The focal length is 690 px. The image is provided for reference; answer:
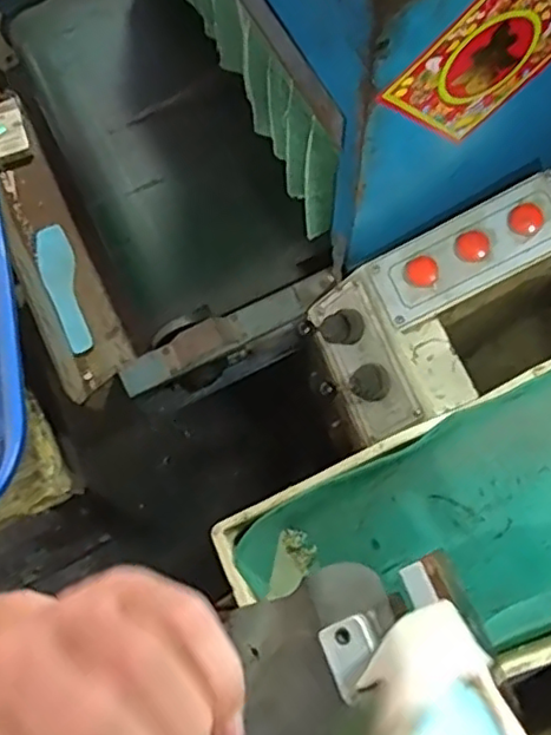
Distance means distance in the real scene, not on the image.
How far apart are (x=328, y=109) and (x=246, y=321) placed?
0.312m

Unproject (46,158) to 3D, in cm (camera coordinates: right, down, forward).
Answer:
(-35.3, -32.5, 108.0)

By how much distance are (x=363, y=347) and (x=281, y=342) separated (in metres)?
0.179

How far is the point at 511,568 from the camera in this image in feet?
2.191

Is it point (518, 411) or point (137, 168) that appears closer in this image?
point (518, 411)

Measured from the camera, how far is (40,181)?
1.093 metres

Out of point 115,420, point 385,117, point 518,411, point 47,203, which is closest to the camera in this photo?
point 385,117

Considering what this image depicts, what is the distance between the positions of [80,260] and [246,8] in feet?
1.497

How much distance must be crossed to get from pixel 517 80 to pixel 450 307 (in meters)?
0.247

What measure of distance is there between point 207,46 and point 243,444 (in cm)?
79.3

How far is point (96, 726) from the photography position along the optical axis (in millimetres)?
190

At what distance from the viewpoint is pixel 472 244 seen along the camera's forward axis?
725mm

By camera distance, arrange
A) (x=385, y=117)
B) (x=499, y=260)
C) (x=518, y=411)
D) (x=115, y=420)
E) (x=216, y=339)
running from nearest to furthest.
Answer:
(x=385, y=117), (x=518, y=411), (x=499, y=260), (x=216, y=339), (x=115, y=420)

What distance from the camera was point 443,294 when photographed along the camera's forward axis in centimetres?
73.4

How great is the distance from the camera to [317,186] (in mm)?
753

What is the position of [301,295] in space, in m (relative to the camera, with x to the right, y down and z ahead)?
(0.033, -0.091, 0.868)

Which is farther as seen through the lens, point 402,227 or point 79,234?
point 79,234

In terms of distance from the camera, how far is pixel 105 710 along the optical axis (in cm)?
19.3

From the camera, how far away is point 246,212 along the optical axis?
35.91 inches

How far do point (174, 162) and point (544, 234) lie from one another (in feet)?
1.667

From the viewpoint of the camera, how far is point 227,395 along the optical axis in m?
1.487

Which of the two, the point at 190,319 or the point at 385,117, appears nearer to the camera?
the point at 385,117

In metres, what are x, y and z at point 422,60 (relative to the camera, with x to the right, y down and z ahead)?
(0.114, -0.238, 0.516)
